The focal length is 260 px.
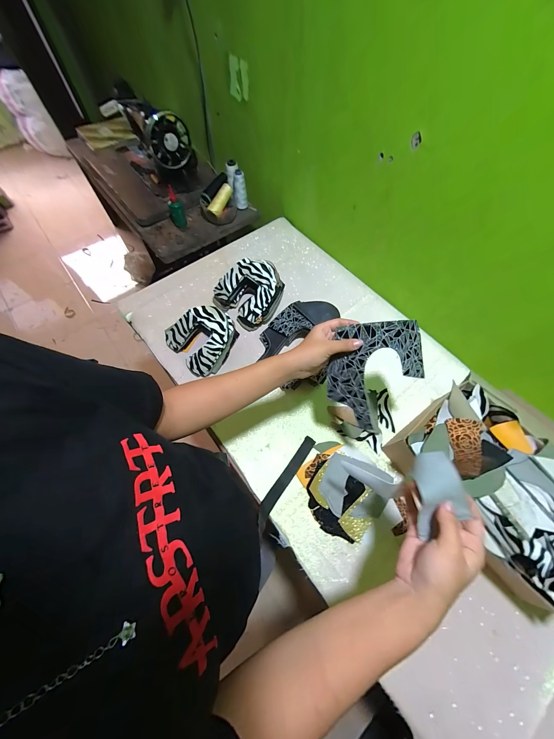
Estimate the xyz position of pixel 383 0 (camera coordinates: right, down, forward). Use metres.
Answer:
(0.200, -0.696, 0.482)

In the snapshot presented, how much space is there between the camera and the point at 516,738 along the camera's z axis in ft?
1.221

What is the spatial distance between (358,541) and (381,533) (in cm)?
5.0

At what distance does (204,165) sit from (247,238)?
485 mm

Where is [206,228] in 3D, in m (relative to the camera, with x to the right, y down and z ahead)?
(-0.239, -0.475, 0.861)

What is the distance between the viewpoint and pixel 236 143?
0.938 meters

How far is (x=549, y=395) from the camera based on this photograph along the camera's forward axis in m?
0.585

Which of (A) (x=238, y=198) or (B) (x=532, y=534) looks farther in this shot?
(A) (x=238, y=198)

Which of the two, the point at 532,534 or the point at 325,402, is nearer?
the point at 532,534

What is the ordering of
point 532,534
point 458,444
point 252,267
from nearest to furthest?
point 532,534 < point 458,444 < point 252,267

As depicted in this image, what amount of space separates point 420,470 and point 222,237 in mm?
894

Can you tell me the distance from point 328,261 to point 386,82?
395mm

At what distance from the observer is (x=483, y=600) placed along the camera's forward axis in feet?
1.489

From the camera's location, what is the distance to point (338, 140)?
0.713 m

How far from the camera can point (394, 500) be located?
1.667 ft

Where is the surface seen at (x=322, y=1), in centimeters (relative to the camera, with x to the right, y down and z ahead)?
(8.5, -68.4, 47.5)

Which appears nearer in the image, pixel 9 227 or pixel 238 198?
pixel 238 198

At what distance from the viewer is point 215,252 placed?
0.809 m

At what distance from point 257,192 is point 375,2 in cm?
49.4

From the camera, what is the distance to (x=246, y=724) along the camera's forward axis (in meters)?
0.235

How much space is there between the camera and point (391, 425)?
58.4 cm

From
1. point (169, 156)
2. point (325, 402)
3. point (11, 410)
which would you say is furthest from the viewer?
point (169, 156)

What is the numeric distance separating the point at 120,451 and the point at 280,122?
37.87 inches
